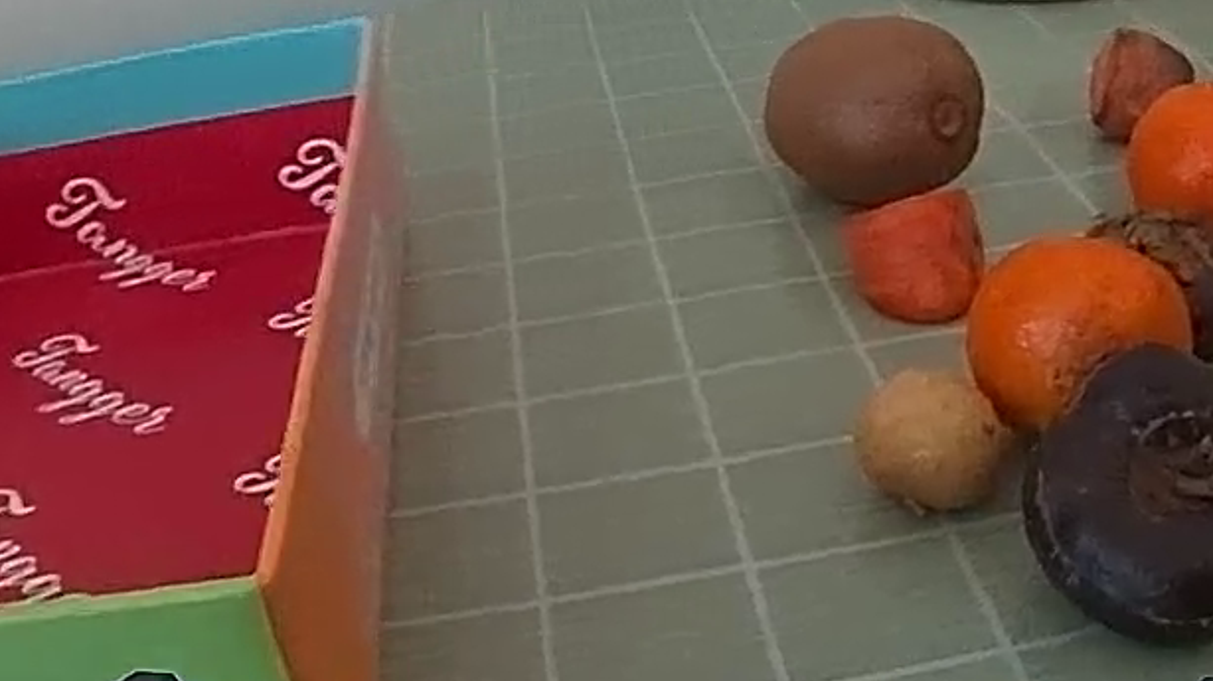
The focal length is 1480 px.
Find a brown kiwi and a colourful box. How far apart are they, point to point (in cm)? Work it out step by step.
Brown kiwi: pixel (872, 105), depth ~ 34.7 cm
Colourful box: pixel (4, 407), depth ~ 32.0 cm
Gap across the image ~ 21.6 cm
Depth gap = 34.7 - 32.0 = 2.7 cm
Straight-line distance = sqrt(gap across the image**2 + depth gap**2) = sqrt(21.6**2 + 2.7**2) = 21.8 cm
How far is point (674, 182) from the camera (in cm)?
39.7
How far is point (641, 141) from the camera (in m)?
0.42
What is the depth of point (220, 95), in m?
0.37
